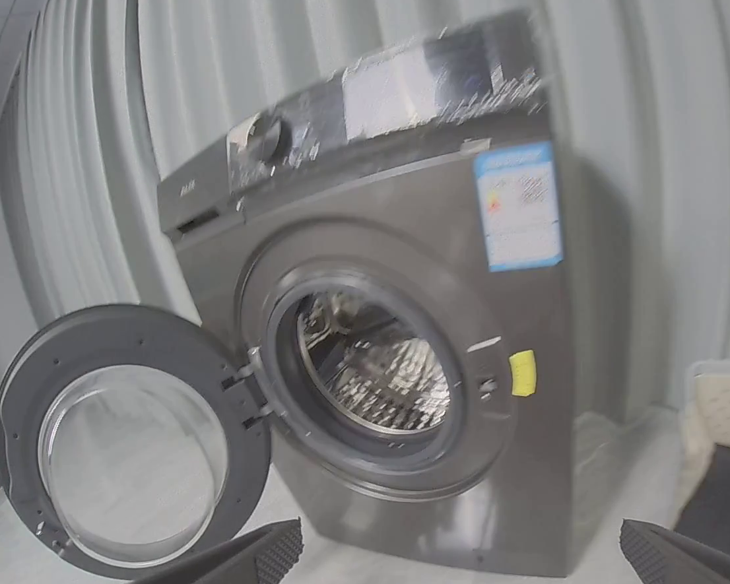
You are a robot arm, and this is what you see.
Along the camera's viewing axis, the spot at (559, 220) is 0.280 metres out.
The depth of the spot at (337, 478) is 0.577 metres.
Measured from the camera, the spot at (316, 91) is 0.364 metres away.
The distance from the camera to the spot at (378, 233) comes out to 0.383 metres.
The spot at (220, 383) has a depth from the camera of 0.533 metres.
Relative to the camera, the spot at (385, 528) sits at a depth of 0.575 metres.
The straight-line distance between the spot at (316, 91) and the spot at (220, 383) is 0.431 metres.
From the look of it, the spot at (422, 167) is 0.329 metres from the camera.
